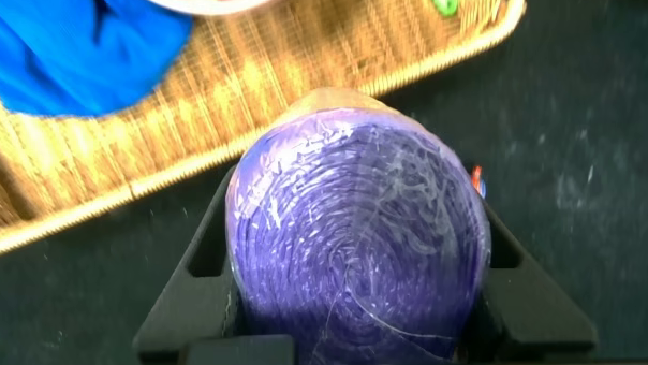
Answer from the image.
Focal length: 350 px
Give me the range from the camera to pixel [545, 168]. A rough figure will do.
30 cm
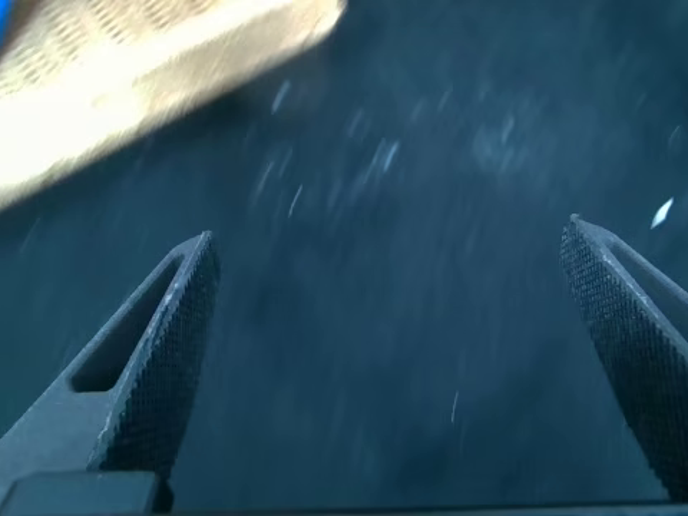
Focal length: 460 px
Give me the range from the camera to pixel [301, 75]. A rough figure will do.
34 cm
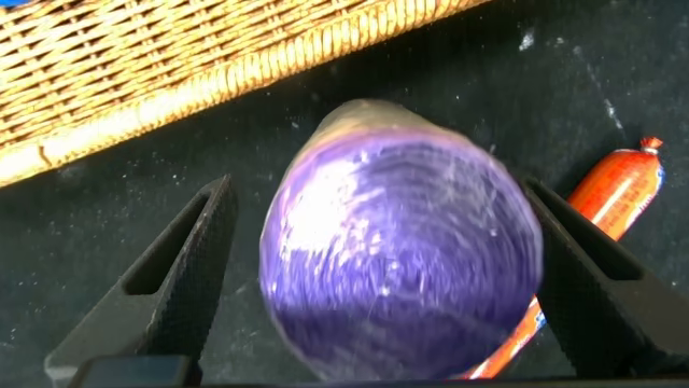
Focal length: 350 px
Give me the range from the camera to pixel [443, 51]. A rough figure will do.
16 cm
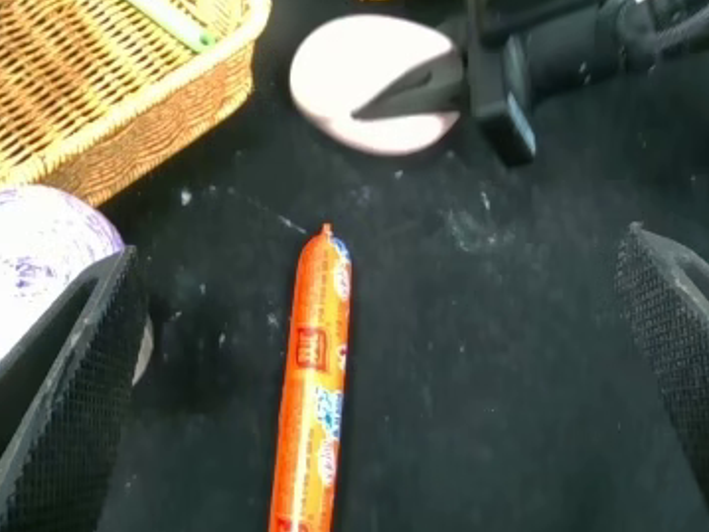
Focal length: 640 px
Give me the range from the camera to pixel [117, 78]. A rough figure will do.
35 cm
